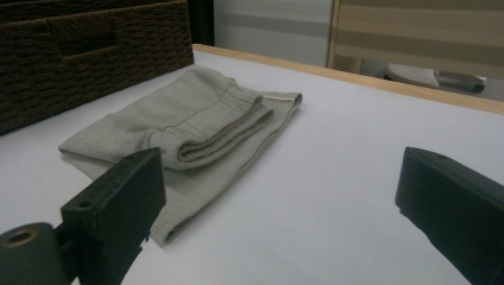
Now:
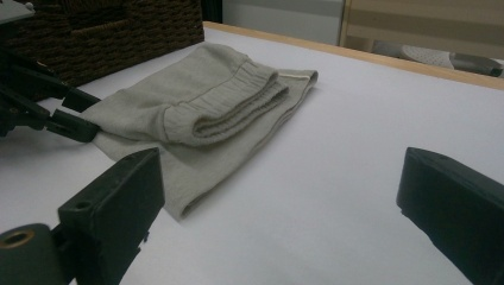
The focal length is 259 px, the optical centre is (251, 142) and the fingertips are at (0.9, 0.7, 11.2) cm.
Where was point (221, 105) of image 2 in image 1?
[207, 129]
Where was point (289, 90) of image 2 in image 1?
[274, 113]
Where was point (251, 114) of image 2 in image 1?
[236, 137]
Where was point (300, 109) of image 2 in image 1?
[284, 131]
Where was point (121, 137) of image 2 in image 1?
[108, 162]
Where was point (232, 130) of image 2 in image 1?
[217, 153]
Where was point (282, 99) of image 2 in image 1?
[267, 121]
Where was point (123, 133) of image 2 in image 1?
[109, 158]
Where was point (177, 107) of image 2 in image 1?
[163, 132]
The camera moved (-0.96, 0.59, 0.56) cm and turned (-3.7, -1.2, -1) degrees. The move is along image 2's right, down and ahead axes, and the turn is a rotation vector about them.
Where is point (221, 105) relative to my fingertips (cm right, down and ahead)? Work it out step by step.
In image 1: (207, 129)
Lens distortion: small
With the camera's turn undone = (207, 129) rotated by (3.7, 1.2, 1) degrees = (213, 112)
Disparity in x = 213 - 221 = -8 px, too small to triangulate
Estimated depth ≈ 26.2 cm
Right of the camera = (x - centre x) · depth / focal length = (221 - 251) · 26.2 / 259 = -3.0 cm
Down from the camera = (y - centre y) · depth / focal length = (105 - 142) · 26.2 / 259 = -3.7 cm
Offset = (right, down, depth) - fingertips = (-3.0, -3.7, 26.2) - (0.9, 0.7, 11.2) = (-3.9, -4.4, 15.0) cm
Between the fingers? no
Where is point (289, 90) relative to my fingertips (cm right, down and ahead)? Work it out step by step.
In image 1: (274, 113)
Lens distortion: small
With the camera's turn undone = (274, 113) rotated by (3.7, 1.2, 1) degrees = (280, 96)
Disparity in x = 280 - 289 = -9 px, too small to triangulate
Estimated depth ≈ 32.0 cm
Right of the camera = (x - centre x) · depth / focal length = (289 - 251) · 32.0 / 259 = 4.7 cm
Down from the camera = (y - centre y) · depth / focal length = (90 - 142) · 32.0 / 259 = -6.4 cm
Offset = (right, down, depth) - fingertips = (4.7, -6.4, 32.0) - (0.9, 0.7, 11.2) = (3.8, -7.1, 20.8) cm
Between the fingers? no
